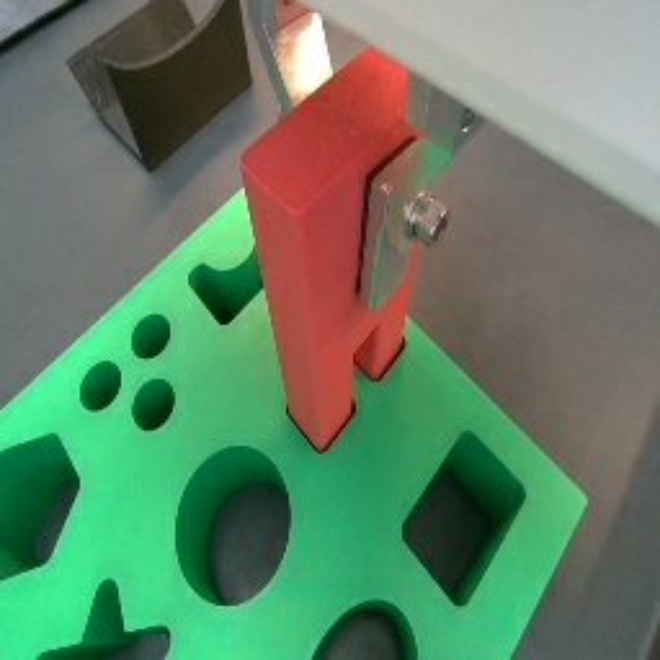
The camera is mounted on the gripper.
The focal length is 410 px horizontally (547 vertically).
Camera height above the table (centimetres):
24
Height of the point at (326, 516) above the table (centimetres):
5
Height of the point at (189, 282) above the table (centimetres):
5
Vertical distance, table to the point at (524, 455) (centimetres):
5
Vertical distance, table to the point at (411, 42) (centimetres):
19
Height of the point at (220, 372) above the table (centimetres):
5
